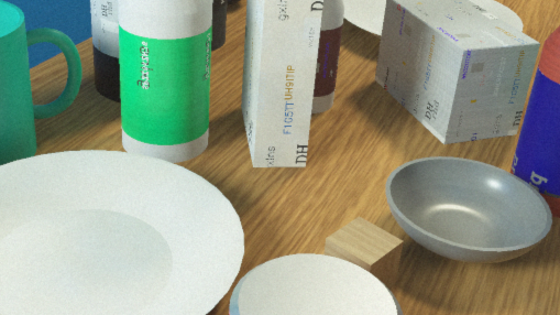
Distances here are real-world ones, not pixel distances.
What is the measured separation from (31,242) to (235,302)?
14.5 centimetres

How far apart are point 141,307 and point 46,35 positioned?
0.684 ft

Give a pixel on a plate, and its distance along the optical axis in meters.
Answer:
(69, 258), 0.425 meters

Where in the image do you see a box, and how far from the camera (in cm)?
(454, 66), 55.0 cm

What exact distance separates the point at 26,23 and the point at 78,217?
2.195 ft

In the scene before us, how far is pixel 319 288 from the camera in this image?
37.5cm

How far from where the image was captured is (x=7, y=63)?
46.1 centimetres

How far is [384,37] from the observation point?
642mm

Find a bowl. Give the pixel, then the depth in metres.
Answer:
[467,209], 0.499 metres

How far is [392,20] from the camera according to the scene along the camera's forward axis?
2.052 ft

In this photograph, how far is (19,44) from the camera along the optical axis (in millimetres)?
469

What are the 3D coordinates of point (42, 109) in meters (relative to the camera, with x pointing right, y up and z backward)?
(-0.170, 0.034, -0.523)

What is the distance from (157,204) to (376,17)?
41.8 cm

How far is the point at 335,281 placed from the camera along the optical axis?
0.380 m

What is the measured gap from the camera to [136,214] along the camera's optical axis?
1.523 feet

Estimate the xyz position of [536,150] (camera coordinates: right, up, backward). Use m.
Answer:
(0.168, 0.005, -0.495)

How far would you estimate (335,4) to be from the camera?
56.5cm
